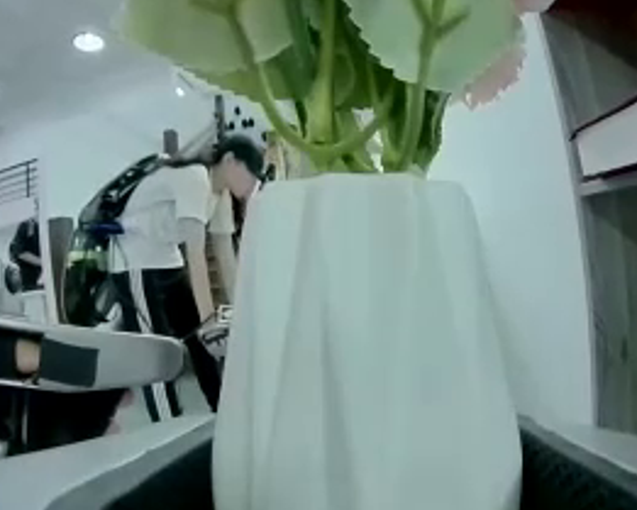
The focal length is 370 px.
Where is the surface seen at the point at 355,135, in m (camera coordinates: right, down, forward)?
(0.009, -0.032, 0.096)

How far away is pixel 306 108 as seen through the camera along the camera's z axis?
0.097m

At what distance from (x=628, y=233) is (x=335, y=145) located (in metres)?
0.374

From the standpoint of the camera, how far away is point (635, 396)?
300 mm

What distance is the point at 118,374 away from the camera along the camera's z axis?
0.176 m

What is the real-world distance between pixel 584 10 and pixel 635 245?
27.0 centimetres

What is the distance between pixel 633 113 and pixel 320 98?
9.65 inches

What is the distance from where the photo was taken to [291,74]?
9.5 cm

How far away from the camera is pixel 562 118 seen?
1.028 ft

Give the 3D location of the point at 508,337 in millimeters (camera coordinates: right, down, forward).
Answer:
(525, 237, 929)

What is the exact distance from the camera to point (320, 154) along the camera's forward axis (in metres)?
0.097

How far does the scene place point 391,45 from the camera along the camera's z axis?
0.272ft

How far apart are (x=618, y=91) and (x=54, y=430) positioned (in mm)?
559

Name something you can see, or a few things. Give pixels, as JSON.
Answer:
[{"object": "vase", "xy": [362, 481]}]

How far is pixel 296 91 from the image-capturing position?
97 mm
